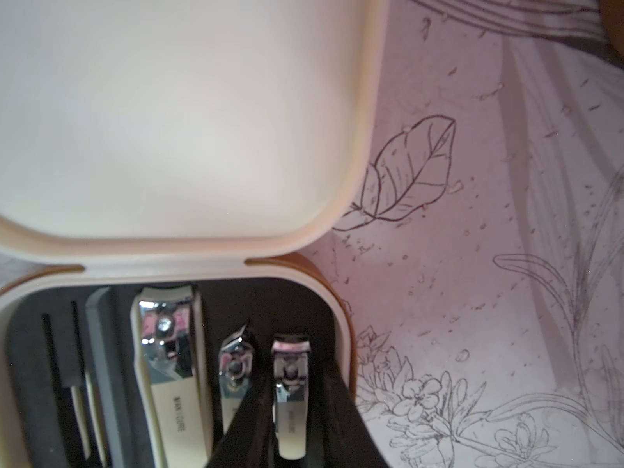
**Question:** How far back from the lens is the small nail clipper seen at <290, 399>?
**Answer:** ~8.6 centimeters.

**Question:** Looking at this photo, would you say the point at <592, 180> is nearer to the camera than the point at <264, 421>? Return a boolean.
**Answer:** False

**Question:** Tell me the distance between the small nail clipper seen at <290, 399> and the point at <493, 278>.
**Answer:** ~9.5 centimeters.

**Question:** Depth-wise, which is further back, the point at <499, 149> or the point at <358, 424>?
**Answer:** The point at <499, 149>.

